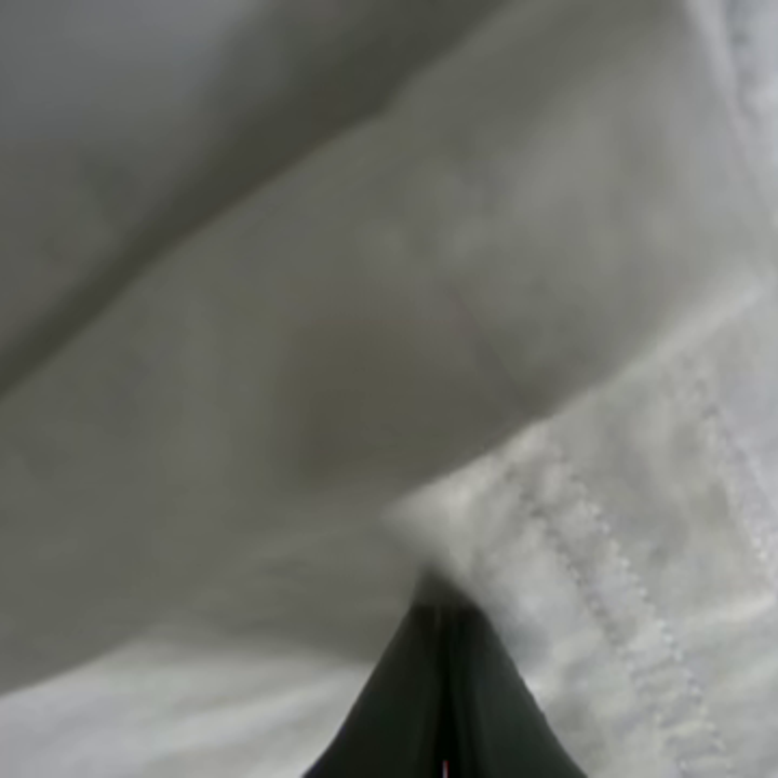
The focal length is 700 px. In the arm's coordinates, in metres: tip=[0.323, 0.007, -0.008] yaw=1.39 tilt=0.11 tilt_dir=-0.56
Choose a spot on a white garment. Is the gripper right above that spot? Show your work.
White garment: pixel (552, 327)
Going straight down, the gripper lands at: (442, 636)
Gap right in the image ≈ 0.011 m
Gap up in the image ≈ 0.046 m
Image right, in the arm's axes = (cos(yaw), sin(yaw)) = (cos(1.39), sin(1.39)) = (0.180, 0.984)
Image up, in the arm's axes = (-sin(yaw), cos(yaw)) = (-0.984, 0.180)
Move = gap right × image right + gap up × image up = 0.011 × (0.180, 0.984) + 0.046 × (-0.984, 0.180) = (-0.043, 0.019) m
Goal = tip + move = (0.323, 0.007) + (-0.043, 0.019) = (0.280, 0.026) m
Length of the move = √((-0.043)² + 0.019²) = 0.047 m
Lined up (within 0.02 m)? 0.047 ≥ 0.02, so no
